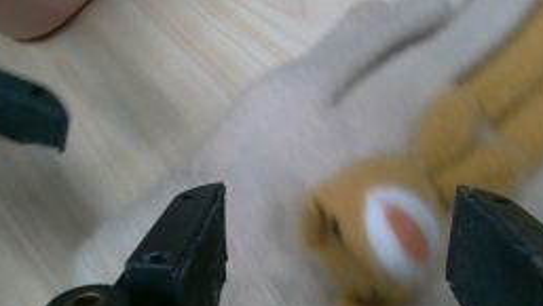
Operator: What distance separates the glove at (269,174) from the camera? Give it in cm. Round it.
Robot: approximately 14cm
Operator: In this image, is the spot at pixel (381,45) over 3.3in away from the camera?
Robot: yes
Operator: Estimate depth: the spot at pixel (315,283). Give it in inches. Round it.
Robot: approximately 5in
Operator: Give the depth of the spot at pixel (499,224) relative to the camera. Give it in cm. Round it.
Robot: approximately 8cm
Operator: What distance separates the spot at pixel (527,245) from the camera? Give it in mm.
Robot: approximately 69mm
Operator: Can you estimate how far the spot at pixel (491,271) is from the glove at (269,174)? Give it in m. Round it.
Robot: approximately 0.07m
